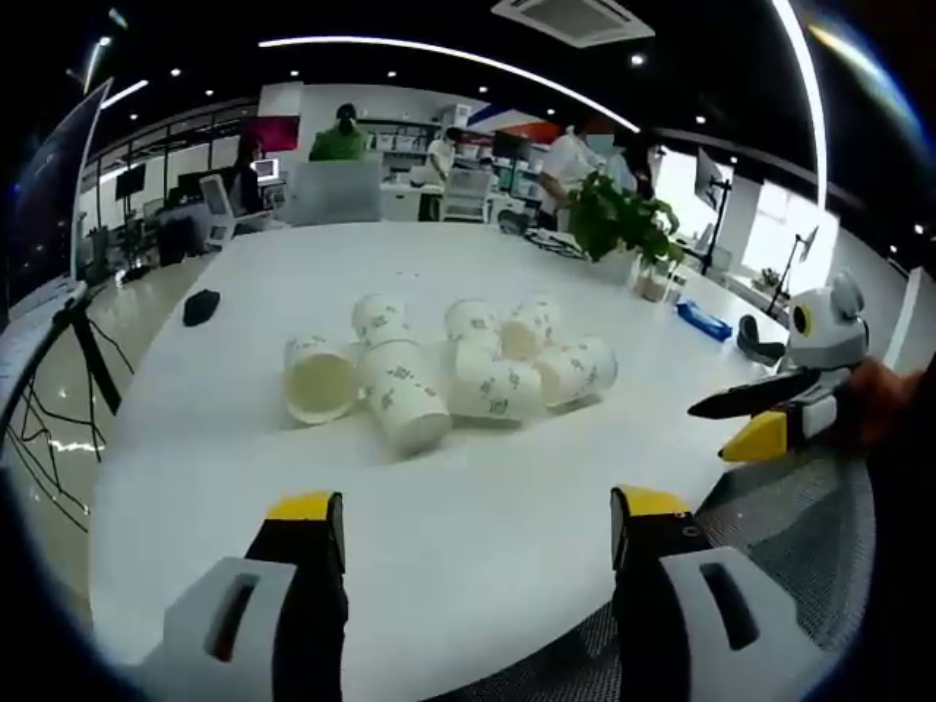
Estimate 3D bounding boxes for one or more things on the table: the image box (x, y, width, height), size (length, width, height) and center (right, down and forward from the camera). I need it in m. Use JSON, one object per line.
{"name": "white paper cup", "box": [358, 341, 94, 112], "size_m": [0.090, 0.051, 0.068], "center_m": [-0.059, 0.048, 0.265]}

